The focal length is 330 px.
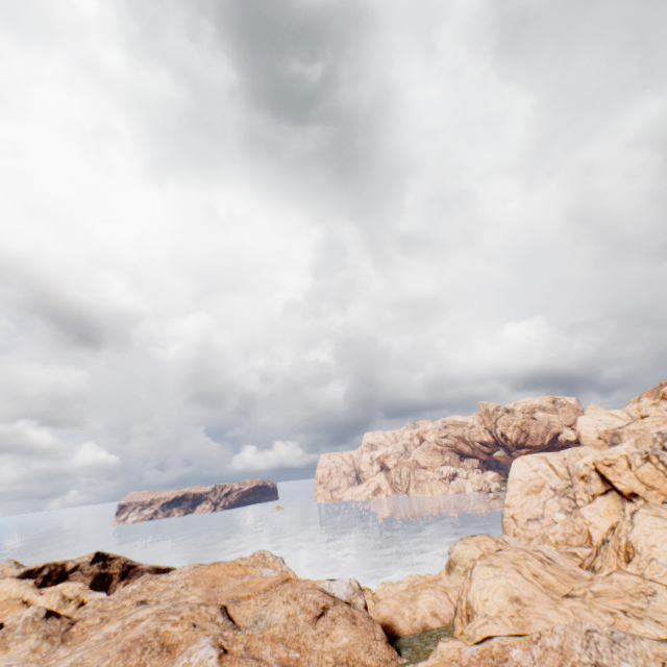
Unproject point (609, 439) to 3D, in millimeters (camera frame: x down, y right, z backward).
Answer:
(24443, 63697, -77062)

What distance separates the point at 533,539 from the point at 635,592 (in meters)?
65.3

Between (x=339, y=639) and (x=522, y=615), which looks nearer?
(x=522, y=615)

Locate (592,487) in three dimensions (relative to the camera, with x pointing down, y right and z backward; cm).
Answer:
(3160, 5324, -6856)

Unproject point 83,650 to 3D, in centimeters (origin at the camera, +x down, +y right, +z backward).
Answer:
(2620, -2061, -2753)

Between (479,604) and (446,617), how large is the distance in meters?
12.4

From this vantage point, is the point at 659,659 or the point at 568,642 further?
the point at 568,642

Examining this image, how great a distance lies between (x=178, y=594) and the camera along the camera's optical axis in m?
37.0

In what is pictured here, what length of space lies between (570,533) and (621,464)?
16.6 meters

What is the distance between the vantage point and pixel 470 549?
49.8m

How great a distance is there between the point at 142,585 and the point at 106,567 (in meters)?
38.2

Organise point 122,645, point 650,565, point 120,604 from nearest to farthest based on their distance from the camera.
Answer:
point 122,645
point 650,565
point 120,604

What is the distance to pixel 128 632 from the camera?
27.5m

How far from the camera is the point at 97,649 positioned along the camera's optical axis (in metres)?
27.1

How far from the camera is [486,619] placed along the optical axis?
21.7 meters

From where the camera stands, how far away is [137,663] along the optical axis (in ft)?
76.5

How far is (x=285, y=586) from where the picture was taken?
32.7 m

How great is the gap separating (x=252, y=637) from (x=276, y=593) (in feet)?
22.0

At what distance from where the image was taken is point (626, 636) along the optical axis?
1505cm

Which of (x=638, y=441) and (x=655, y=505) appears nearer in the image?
(x=655, y=505)

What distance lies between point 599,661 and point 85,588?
7400 centimetres

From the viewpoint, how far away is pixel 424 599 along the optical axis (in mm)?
37500

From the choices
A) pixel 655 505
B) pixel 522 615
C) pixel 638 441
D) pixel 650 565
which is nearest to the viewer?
pixel 522 615
